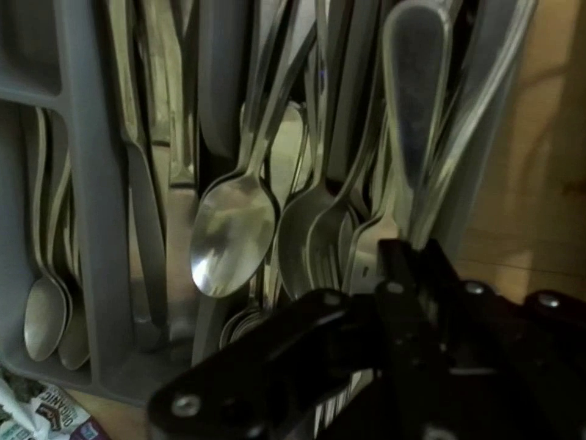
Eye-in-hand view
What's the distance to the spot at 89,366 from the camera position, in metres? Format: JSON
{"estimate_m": 0.303}
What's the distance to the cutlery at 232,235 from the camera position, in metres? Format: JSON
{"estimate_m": 0.229}
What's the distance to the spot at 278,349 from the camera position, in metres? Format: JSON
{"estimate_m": 0.100}
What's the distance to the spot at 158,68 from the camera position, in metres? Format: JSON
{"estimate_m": 0.212}
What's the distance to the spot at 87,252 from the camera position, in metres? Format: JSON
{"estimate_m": 0.250}
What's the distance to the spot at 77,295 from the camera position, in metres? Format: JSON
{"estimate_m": 0.295}
